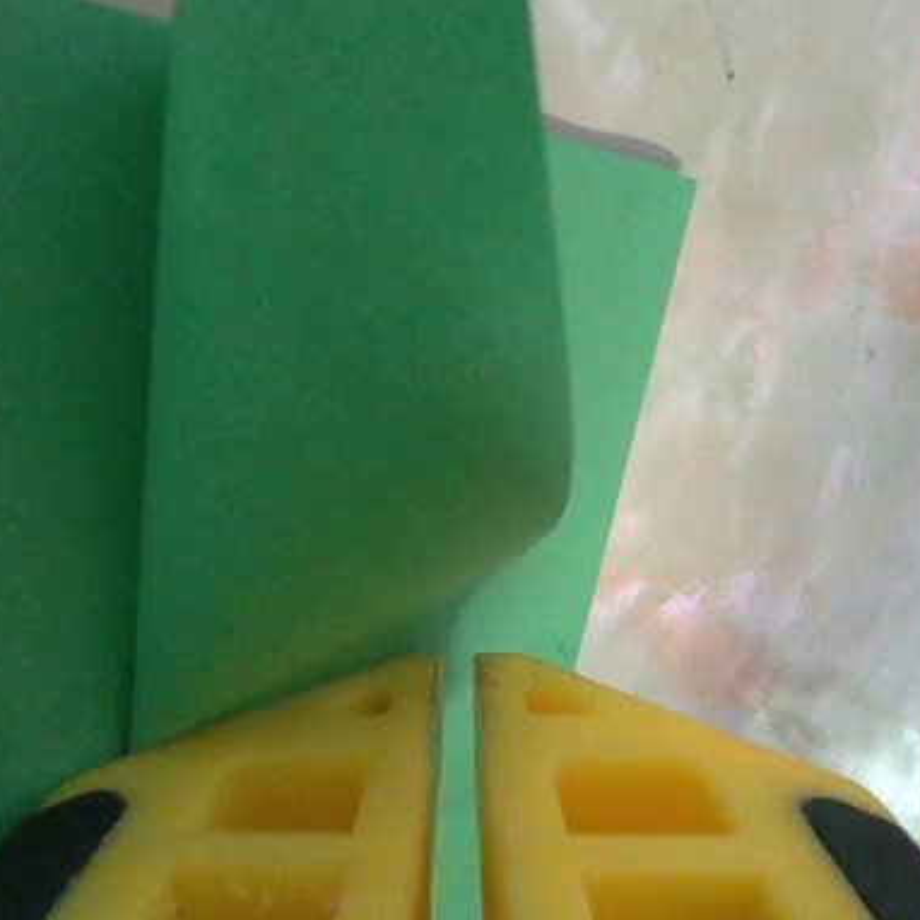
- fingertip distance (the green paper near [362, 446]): 34 millimeters.
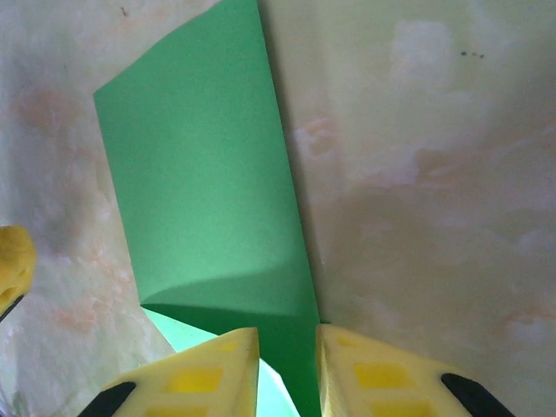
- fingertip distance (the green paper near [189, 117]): 80 millimeters.
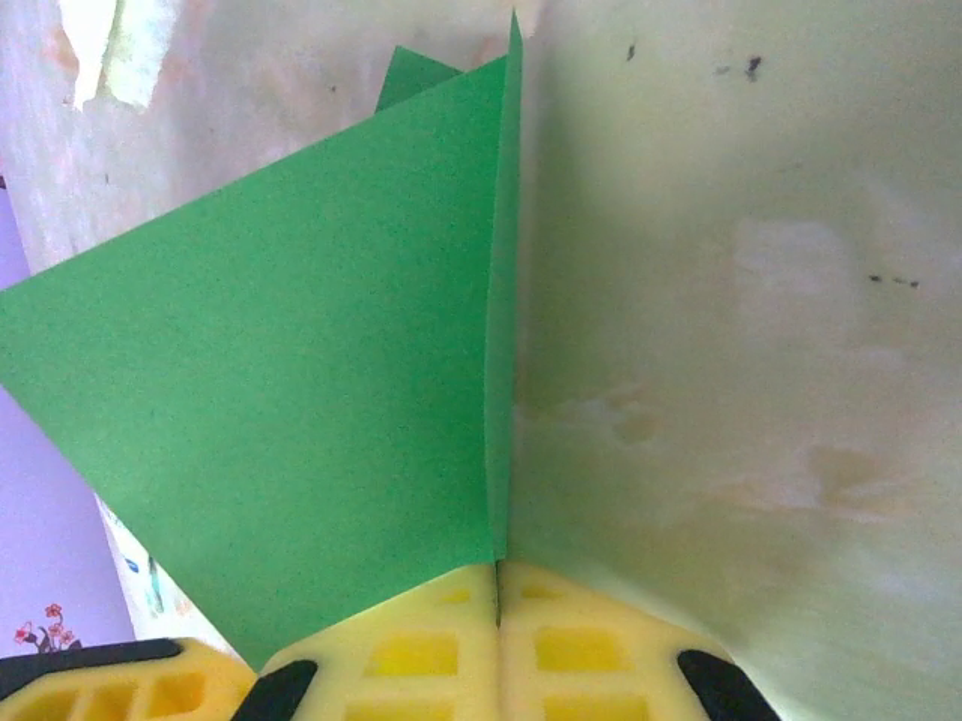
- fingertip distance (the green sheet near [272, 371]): 51 millimeters.
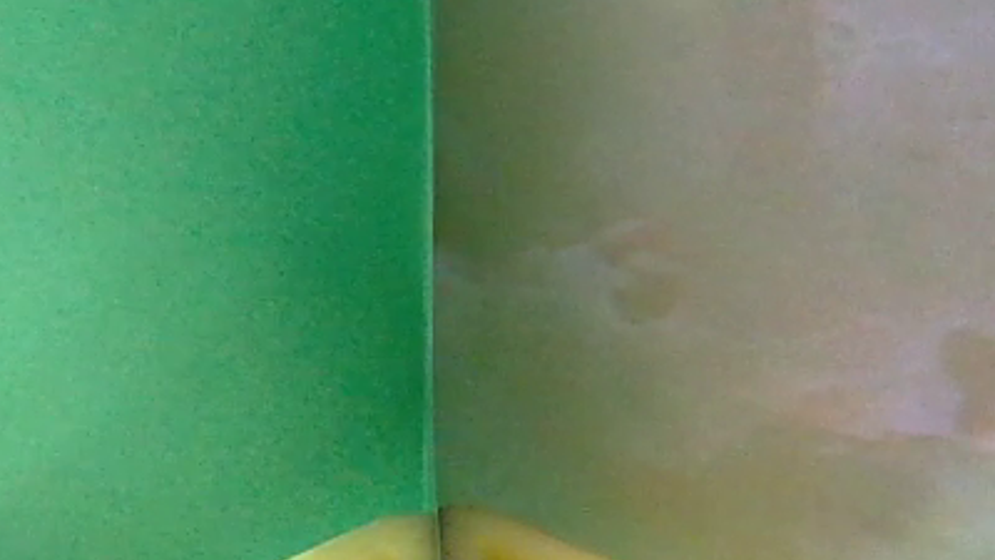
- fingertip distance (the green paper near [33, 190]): 52 millimeters.
